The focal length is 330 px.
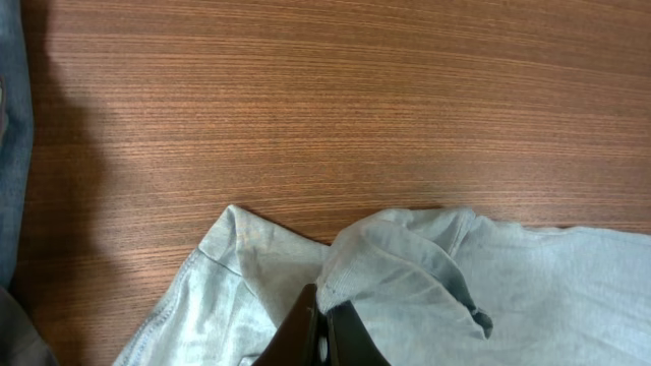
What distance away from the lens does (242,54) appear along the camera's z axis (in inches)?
8.99

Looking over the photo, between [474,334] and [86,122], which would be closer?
[86,122]

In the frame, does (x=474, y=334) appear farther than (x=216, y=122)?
Yes

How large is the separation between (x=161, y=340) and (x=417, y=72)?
252mm

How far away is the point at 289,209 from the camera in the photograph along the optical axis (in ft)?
0.730

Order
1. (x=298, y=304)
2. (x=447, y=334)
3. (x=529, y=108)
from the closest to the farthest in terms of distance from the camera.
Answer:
(x=298, y=304), (x=447, y=334), (x=529, y=108)

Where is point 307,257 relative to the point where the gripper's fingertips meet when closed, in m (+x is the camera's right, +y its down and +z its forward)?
(-0.011, 0.016, 0.126)

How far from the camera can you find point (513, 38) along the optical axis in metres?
0.273

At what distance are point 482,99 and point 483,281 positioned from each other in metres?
0.141

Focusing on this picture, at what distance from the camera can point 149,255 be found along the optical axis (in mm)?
203

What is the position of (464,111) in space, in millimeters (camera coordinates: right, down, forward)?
(108, -57, 256)

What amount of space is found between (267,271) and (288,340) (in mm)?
157

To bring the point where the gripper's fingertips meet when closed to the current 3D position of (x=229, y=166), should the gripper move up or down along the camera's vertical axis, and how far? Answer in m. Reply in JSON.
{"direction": "up", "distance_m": 0.045}

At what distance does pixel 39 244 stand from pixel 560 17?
1.396 ft

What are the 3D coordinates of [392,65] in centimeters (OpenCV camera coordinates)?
(5.0, -9.0, 24.9)

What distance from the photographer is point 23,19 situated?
20.4 cm

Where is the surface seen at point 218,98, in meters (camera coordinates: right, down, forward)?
(-0.073, -0.058, 0.222)

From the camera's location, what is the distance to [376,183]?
236mm

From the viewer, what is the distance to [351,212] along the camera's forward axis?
0.757 feet

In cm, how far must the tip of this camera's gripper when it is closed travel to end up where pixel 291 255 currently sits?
12.6

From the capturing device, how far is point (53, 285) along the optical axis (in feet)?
0.628

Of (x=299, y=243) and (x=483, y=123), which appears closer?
(x=299, y=243)

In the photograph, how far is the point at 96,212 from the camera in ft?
0.656

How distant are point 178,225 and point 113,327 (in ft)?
0.229

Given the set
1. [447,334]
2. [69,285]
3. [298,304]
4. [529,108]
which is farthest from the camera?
[529,108]

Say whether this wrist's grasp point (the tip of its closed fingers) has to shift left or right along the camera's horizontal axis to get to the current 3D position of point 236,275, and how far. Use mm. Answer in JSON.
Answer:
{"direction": "left", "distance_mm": 56}

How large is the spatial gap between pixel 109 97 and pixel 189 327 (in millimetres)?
154
